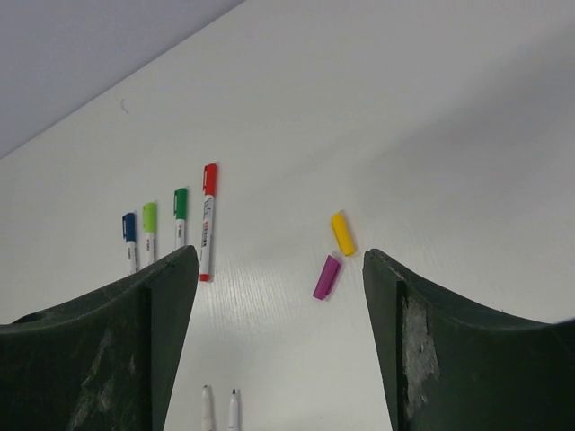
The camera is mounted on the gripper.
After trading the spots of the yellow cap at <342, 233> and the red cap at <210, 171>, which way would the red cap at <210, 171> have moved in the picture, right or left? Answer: Right
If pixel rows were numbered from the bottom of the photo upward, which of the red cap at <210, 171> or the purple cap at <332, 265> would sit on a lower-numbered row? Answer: The purple cap
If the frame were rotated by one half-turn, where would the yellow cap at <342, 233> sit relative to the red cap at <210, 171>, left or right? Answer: Left
